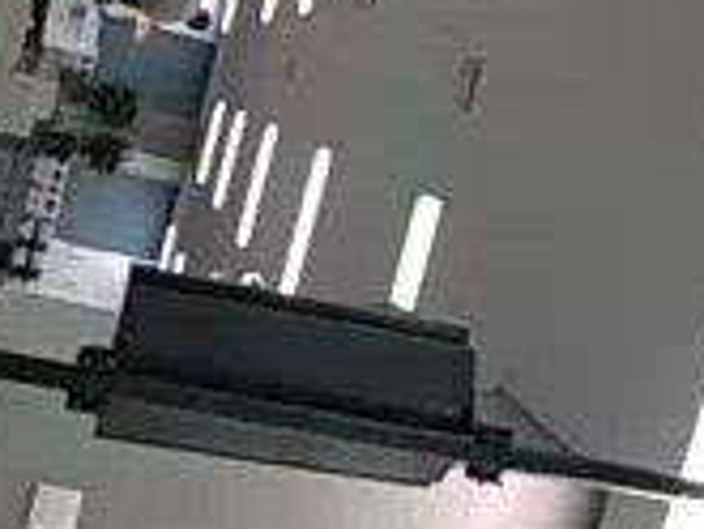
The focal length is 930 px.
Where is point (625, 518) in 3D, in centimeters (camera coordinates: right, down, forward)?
(75.2, 69.9, 268.9)

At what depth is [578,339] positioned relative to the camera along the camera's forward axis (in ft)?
10.227

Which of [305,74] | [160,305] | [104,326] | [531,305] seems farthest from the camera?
[305,74]

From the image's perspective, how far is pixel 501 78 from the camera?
4.138 metres

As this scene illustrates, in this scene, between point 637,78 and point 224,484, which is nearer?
point 224,484

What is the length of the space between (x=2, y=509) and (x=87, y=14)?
730.4cm

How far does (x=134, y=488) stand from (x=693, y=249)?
1.655 meters

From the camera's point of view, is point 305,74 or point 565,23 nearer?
point 565,23

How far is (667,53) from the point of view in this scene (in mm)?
2942

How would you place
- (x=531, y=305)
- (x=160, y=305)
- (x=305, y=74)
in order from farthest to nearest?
(x=305, y=74) > (x=531, y=305) > (x=160, y=305)

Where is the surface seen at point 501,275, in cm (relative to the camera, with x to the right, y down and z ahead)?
(58.7, 3.5, 374.9)

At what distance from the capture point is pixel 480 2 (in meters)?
4.551

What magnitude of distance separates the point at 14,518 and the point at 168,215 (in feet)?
31.093

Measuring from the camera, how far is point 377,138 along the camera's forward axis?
564.3 centimetres

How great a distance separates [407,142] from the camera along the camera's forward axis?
16.791 ft

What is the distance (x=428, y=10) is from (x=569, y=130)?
2.060m

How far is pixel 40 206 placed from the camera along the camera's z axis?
1065.0 centimetres

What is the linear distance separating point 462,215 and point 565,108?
0.832 meters

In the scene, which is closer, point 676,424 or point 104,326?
point 676,424

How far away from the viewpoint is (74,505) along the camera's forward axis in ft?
7.918

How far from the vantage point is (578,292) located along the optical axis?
317.2 cm

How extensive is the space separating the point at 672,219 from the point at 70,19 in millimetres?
7327

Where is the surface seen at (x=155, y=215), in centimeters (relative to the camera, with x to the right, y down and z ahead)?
(-251.2, -63.5, 1164.2)
